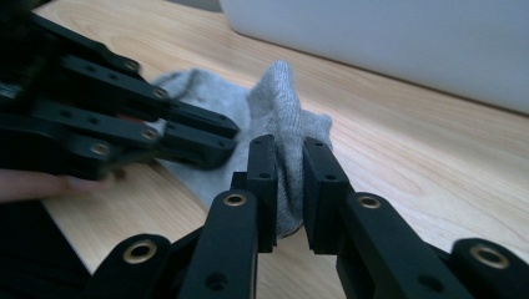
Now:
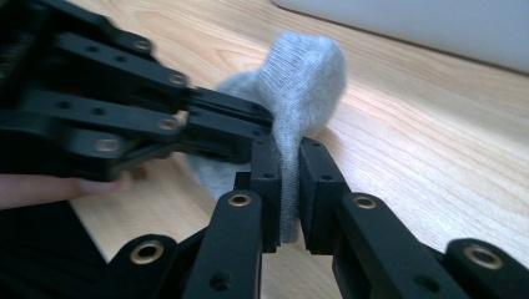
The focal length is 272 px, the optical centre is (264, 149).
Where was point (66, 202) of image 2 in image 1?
[39, 202]
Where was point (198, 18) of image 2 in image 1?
[168, 42]
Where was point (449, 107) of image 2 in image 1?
[369, 114]
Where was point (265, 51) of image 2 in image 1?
[225, 71]
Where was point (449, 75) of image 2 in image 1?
[371, 88]
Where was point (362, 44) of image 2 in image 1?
[305, 64]
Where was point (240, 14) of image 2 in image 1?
[204, 39]
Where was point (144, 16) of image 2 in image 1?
[118, 41]
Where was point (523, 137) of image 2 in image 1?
[420, 136]
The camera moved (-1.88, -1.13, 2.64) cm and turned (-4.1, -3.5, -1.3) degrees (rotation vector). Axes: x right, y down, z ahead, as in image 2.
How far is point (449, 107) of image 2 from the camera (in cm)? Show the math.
In image 1: (369, 114)
Lens distortion: small
With the camera's turn undone = (369, 114) rotated by (4.1, 3.5, 1.3) degrees = (391, 95)
Parallax in x = 391 - 449 = -58 px
Pixels from centre = 391 - 264 = 127 px
Depth = (focal length * move right - pixels from centre * move ahead) / parallax = (272 * (-1.88) - 127 * 2.64) / (-58) = (-511.36 - 335.28) / (-58) = -846.64 / (-58) = 14.6 cm
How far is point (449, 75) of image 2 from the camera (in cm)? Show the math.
In image 1: (371, 88)
Lens distortion: small
With the camera's turn undone = (371, 88) rotated by (4.1, 3.5, 1.3) degrees = (395, 68)
Parallax in x = 395 - 449 = -54 px
Pixels from centre = 395 - 264 = 131 px
Depth = (focal length * move right - pixels from centre * move ahead) / parallax = (272 * (-1.88) - 131 * 2.64) / (-54) = (-511.36 - 345.84) / (-54) = -857.2 / (-54) = 15.9 cm
